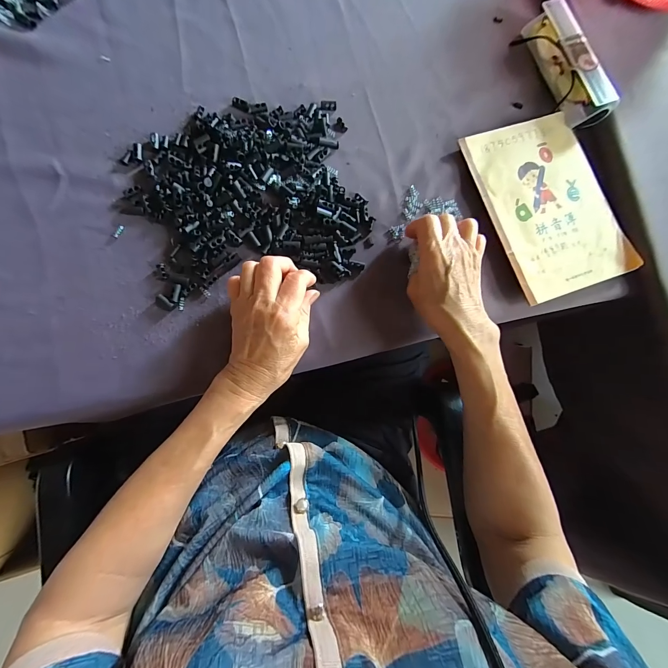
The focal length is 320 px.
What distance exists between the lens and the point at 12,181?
12.93 inches

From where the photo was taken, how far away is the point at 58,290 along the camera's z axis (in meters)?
0.32

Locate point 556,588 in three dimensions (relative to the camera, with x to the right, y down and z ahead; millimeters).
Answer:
(167, 191, 241)

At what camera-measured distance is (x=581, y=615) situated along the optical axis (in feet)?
0.74

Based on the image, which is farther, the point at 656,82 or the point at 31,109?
the point at 656,82

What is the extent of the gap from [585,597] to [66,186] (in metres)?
0.59

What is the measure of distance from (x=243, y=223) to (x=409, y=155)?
0.21 m

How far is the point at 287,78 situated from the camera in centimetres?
37.6

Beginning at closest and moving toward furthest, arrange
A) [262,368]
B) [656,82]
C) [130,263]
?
[262,368] → [130,263] → [656,82]

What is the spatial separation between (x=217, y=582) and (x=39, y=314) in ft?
0.96

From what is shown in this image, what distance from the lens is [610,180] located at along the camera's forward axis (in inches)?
15.55

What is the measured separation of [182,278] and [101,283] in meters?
0.08

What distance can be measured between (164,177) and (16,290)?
18.0 cm

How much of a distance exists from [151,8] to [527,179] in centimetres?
47.8

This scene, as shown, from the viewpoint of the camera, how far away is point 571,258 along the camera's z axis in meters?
0.37

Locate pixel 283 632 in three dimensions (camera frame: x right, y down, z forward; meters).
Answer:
(-0.031, 0.184, 0.198)

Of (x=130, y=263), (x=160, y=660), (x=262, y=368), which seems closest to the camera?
(x=160, y=660)

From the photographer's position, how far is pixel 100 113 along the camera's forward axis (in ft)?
1.14

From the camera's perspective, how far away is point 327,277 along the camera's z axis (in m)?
0.34

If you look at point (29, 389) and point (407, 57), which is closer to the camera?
point (29, 389)

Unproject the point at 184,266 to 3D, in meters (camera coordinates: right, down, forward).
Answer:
(-0.152, -0.068, 0.326)

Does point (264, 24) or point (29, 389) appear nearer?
point (29, 389)

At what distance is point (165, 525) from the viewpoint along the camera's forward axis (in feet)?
0.87
